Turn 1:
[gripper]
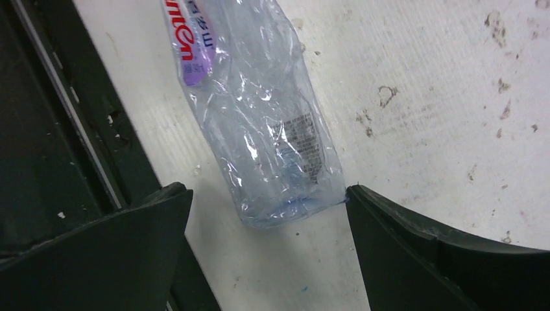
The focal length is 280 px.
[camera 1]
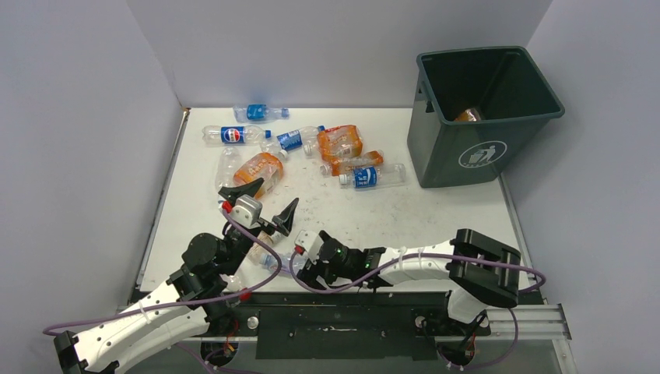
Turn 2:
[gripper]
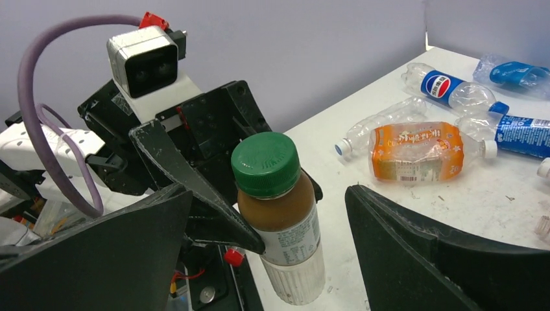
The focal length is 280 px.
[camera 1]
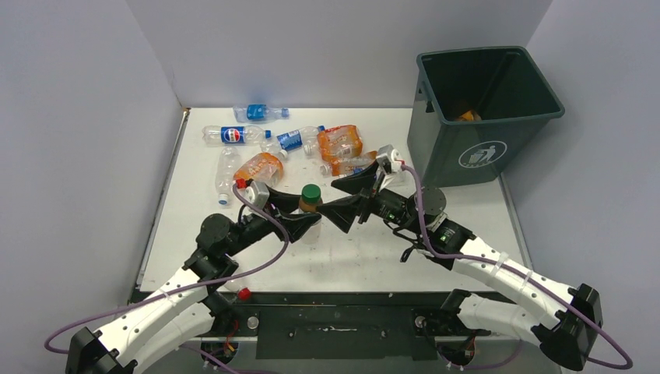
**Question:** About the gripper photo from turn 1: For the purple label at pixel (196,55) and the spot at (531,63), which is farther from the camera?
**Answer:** The more distant is the spot at (531,63).

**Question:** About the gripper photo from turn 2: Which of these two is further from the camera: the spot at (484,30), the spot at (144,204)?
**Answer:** The spot at (484,30) sits farther back.

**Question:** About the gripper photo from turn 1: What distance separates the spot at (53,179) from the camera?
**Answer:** The spot at (53,179) sits about 16.5cm away.

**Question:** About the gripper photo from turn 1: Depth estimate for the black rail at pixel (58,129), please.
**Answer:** It's 16.6cm away.

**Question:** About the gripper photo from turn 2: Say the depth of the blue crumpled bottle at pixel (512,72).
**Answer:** It's about 55.0cm away.

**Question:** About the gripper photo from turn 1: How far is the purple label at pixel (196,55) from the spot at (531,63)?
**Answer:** I get 19.9cm.

